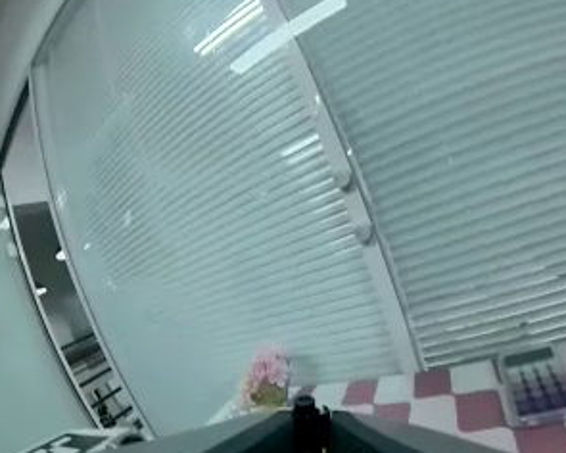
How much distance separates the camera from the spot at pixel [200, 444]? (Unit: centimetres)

6.8 centimetres

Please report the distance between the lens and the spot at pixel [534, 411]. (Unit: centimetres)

21.4 centimetres

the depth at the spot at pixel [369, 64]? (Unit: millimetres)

463 millimetres

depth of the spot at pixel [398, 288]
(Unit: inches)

18.7 inches

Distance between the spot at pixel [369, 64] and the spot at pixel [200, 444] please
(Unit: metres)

0.549 metres

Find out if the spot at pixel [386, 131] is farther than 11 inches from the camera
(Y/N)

Y

